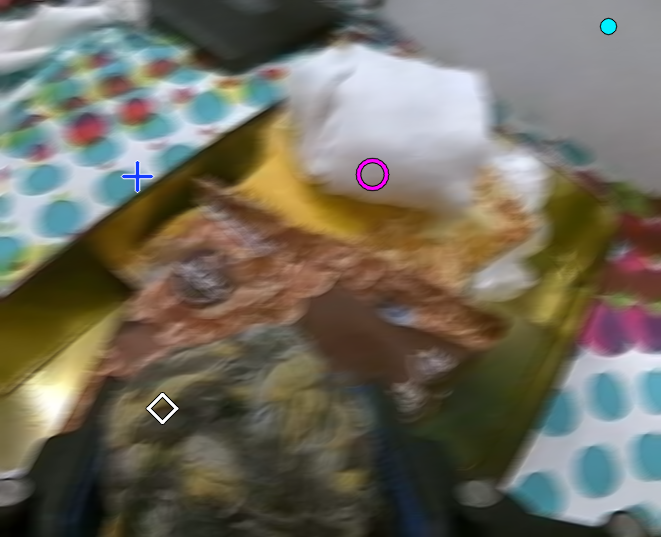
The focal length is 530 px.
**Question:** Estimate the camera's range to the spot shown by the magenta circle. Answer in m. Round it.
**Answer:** 0.17 m

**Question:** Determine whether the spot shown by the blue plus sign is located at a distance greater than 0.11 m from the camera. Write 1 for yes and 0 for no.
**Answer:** 1

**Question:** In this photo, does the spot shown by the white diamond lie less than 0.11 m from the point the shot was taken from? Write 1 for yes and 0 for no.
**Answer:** 1

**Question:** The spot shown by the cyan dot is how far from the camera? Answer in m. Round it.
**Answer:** 0.27 m

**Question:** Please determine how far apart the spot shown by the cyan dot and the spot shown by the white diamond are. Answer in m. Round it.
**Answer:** 0.32 m

